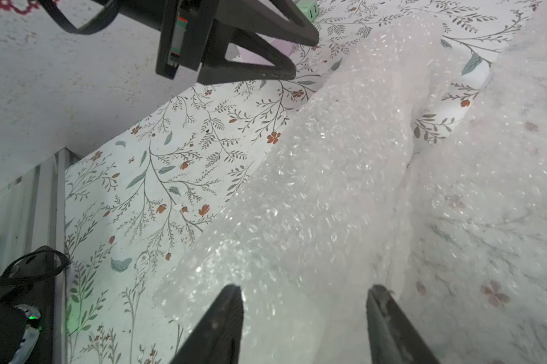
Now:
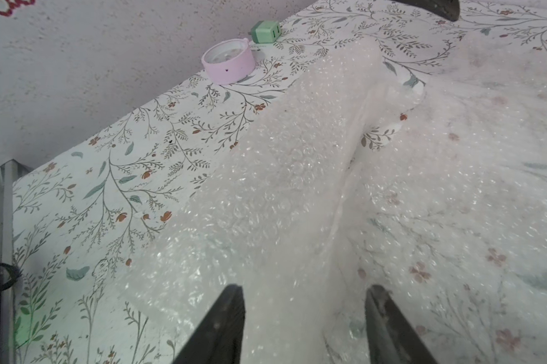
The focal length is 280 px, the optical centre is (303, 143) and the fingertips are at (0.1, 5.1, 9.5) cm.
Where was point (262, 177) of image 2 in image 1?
[313, 180]
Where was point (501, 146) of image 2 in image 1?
out of view
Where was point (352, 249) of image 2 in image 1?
[409, 260]
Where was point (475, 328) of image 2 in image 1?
out of view
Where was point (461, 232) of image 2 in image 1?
out of view
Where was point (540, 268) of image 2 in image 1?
out of view
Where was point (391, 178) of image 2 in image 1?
[455, 178]
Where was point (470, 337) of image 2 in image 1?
out of view
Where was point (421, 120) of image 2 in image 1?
[488, 107]
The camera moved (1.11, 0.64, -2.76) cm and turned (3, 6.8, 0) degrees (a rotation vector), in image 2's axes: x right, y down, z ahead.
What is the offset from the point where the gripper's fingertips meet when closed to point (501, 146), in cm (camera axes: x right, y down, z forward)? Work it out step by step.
Match in image 1: out of view, so can't triangulate
Estimated depth ~ 26.8 cm
Right of the camera = (x - centre x) * depth / focal length = (501 - 303) * 26.8 / 280 = 19.0 cm
Down from the camera = (y - centre y) * depth / focal length = (146 - 143) * 26.8 / 280 = 0.3 cm
Offset = (right, down, depth) - fingertips = (19.0, 0.3, 26.8) - (0.1, 5.1, 9.5) = (18.9, -4.8, 17.3) cm
Would closing now pinch that exact spot? no
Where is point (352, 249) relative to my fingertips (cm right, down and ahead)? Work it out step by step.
Match in image 1: (409, 260)
Lens distortion: small
Without the rotation = (409, 260) rotated by (-3, -6.8, 0) degrees = (374, 273)
Shift in y = 273 - 249 = 24 px
Pixels from centre = 273 - 143 = 130 px
Depth = (focal length * move down - pixels from centre * move ahead) / shift = (280 * 0.64 - 130 * (-2.76)) / 24 = (179.2 - (-358.8)) / 24 = 538 / 24 = 22.4 cm
Right of the camera ~ 3.9 cm
Down from the camera ~ 7.9 cm
Offset = (right, down, depth) - fingertips = (3.9, 7.9, 22.4) - (0.1, 5.1, 9.5) = (3.8, 2.8, 12.9) cm
Would closing now pinch that exact spot? no
